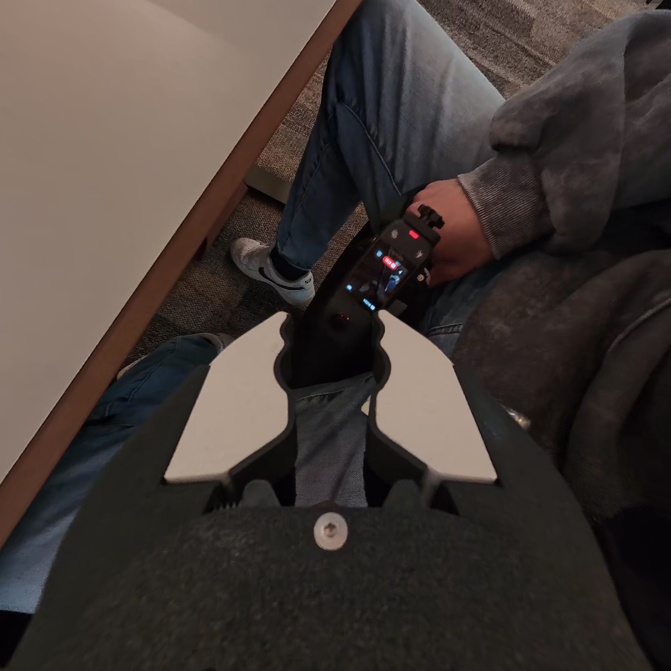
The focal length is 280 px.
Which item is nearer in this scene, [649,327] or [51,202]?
[51,202]

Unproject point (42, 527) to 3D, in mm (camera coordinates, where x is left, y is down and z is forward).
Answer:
(227, 149, 218)

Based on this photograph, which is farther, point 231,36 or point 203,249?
point 203,249

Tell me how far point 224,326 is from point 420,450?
82.3cm

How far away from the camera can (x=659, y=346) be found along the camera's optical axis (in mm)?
171

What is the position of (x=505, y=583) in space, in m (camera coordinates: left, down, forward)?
(-0.026, 0.038, 0.043)

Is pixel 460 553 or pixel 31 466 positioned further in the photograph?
pixel 31 466

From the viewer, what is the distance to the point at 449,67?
32.9 cm

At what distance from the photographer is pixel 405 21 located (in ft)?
1.052

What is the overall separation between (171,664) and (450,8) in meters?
1.920

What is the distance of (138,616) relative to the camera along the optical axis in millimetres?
40

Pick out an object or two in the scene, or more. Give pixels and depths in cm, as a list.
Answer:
- white sneaker [268,268]: 74.0 cm
- white table [109,145]: 16.4 cm
- lit phone screen [381,272]: 21.6 cm

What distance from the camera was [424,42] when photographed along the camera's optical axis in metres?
0.324

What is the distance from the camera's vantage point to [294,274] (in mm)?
735

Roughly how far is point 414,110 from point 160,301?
14.04 inches

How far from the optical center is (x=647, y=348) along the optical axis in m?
0.174

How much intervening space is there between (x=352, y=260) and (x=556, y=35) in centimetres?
195.6

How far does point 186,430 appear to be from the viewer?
7.1 cm
